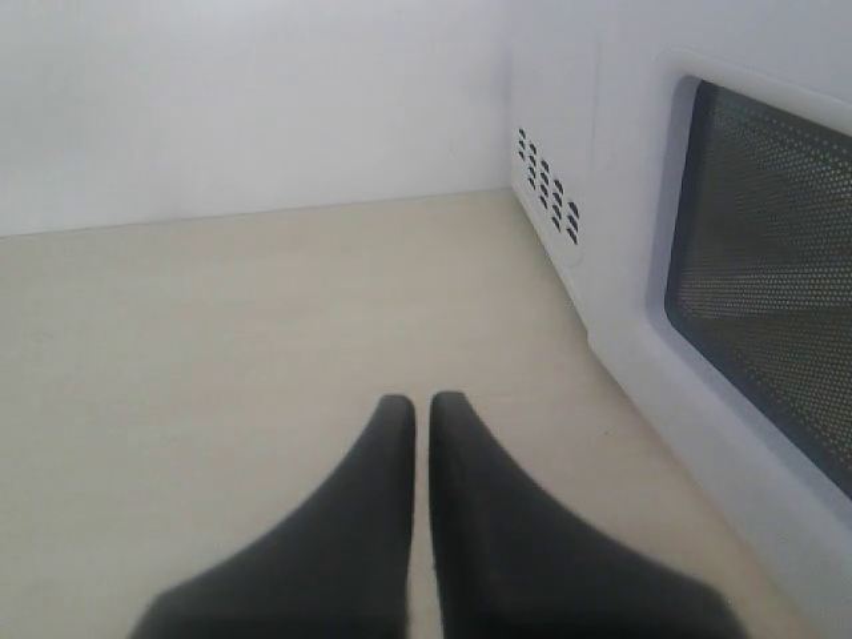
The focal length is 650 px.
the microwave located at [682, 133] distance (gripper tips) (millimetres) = 241
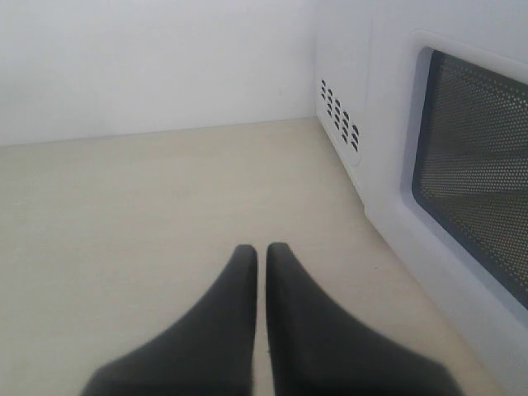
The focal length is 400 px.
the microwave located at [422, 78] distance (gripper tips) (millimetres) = 238
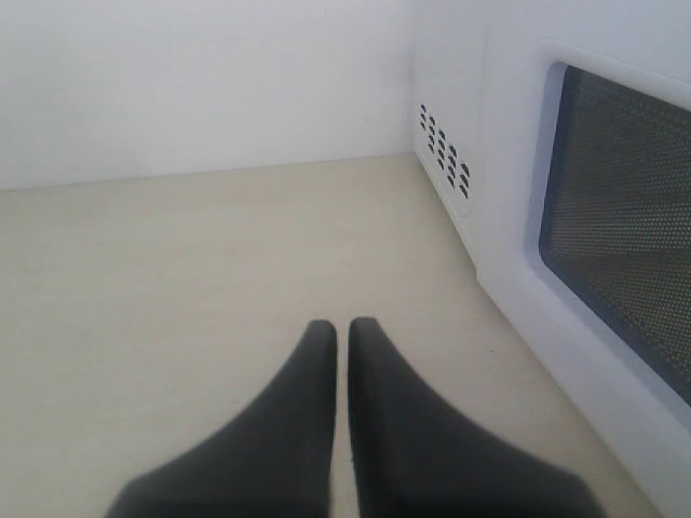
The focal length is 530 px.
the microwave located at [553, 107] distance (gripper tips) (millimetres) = 242
